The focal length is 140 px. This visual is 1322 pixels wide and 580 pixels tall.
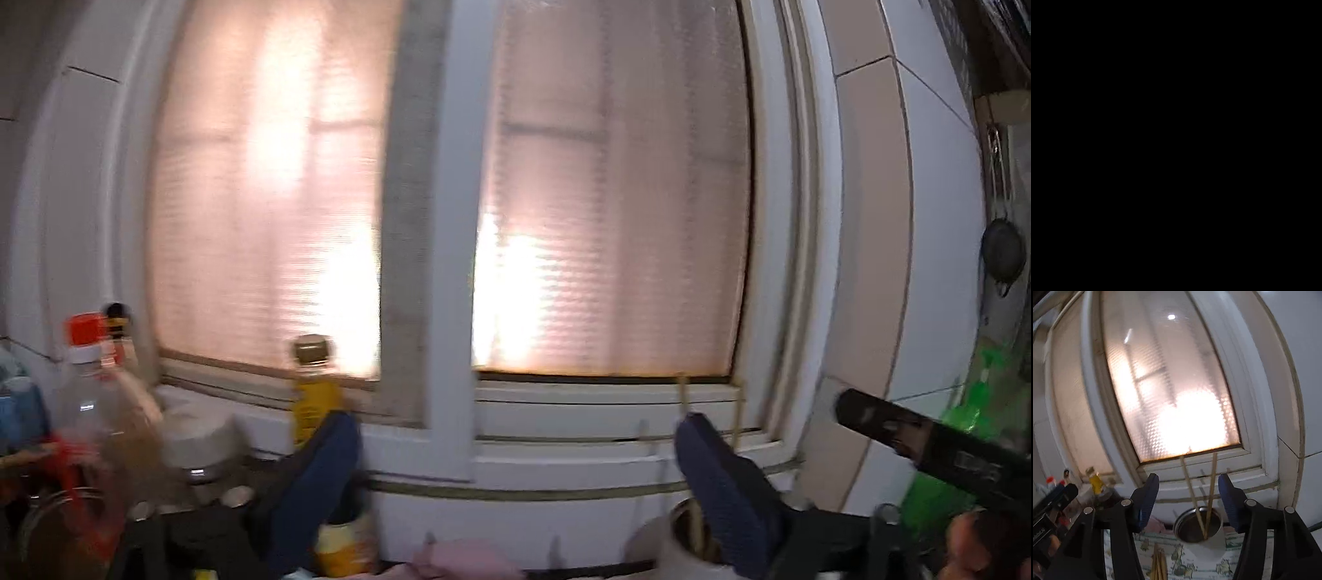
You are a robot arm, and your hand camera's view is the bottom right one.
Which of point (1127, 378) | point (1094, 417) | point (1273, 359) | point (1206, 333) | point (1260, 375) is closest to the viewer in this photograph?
point (1273, 359)

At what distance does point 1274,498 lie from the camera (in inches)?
9.31

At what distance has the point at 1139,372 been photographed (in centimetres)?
34.8

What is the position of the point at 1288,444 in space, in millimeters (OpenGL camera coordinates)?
(181, -13, -169)

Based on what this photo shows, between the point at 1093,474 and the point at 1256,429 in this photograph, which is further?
the point at 1093,474

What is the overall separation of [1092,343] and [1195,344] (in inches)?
11.45

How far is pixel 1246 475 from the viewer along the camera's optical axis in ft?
0.908

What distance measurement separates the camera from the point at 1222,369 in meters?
0.286

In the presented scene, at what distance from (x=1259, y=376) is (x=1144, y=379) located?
0.291 m

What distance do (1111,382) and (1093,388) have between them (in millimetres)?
94

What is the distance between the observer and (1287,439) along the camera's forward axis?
0.169m

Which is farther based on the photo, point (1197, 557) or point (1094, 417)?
point (1094, 417)

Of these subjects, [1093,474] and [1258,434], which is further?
[1093,474]

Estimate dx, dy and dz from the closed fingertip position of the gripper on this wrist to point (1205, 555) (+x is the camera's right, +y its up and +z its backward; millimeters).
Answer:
(33, -179, -47)

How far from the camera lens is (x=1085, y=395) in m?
0.348

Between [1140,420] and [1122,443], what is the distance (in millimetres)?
87

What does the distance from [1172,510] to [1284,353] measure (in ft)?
1.325

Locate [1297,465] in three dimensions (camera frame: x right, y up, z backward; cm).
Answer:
(17.6, -4.4, -14.1)

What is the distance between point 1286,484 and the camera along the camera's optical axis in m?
0.188

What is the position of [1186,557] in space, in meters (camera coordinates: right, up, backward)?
(0.012, -0.283, -0.222)

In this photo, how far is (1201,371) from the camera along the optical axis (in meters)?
0.302

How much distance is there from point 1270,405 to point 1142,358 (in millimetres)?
343

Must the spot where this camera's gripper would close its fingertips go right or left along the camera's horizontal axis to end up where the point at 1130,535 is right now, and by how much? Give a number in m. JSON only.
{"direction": "left", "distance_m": 0.037}

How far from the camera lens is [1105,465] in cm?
42.6

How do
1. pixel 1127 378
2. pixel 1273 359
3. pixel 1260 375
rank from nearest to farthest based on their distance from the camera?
pixel 1273 359
pixel 1260 375
pixel 1127 378

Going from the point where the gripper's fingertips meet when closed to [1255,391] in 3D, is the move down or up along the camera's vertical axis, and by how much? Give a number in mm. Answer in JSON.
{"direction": "up", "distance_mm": 126}

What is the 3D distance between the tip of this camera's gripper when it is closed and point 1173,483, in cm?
25.5
